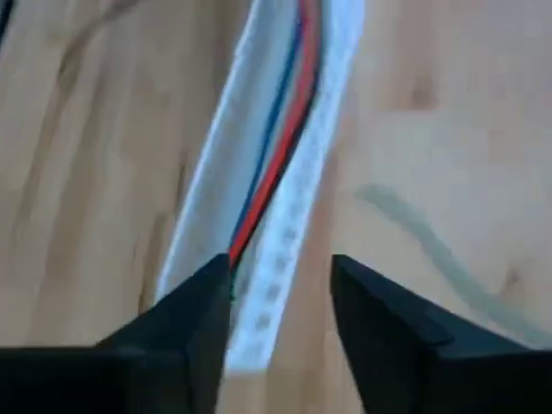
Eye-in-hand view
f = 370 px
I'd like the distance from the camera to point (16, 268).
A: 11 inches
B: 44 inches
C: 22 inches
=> A
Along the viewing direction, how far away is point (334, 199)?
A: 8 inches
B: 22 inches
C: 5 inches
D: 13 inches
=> A
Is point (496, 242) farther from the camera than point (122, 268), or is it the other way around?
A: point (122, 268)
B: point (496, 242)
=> A
